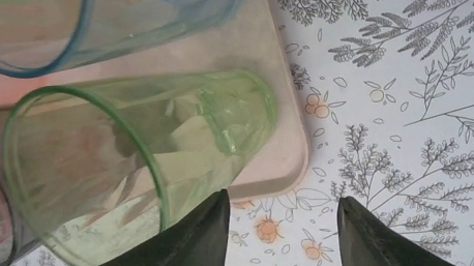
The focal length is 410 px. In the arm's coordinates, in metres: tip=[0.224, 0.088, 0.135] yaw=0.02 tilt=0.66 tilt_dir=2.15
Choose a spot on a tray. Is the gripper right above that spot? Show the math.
Tray: at (247, 42)
Where the gripper would land: (360, 123)
Gap right in the picture ≈ -0.078 m
Gap up in the picture ≈ 0.049 m
Picture right, in the arm's axes = (cos(yaw), sin(yaw)) = (cos(0.02), sin(0.02)) = (1.000, 0.020)
Picture up, in the arm's axes = (-sin(yaw), cos(yaw)) = (-0.020, 1.000)
Move = gap right · picture right + gap up · picture up = -0.078 · (1.000, 0.020) + 0.049 · (-0.020, 1.000) = (-0.079, 0.047) m
Target = tip + move = (0.224, 0.088) + (-0.079, 0.047) = (0.145, 0.135) m
Distance to move = √((-0.079)² + 0.047²) = 0.092 m
Lined up (within 0.02 m)? 0.092 ≥ 0.02, so no
